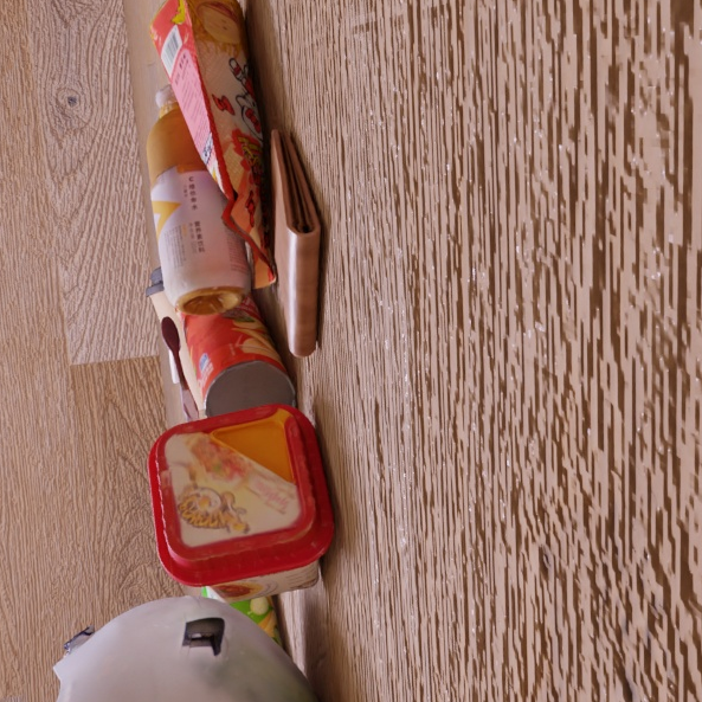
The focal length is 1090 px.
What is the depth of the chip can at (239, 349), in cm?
88.5
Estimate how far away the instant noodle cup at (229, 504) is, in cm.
74.9
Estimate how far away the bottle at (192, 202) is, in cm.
86.1
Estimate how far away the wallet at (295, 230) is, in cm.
69.4
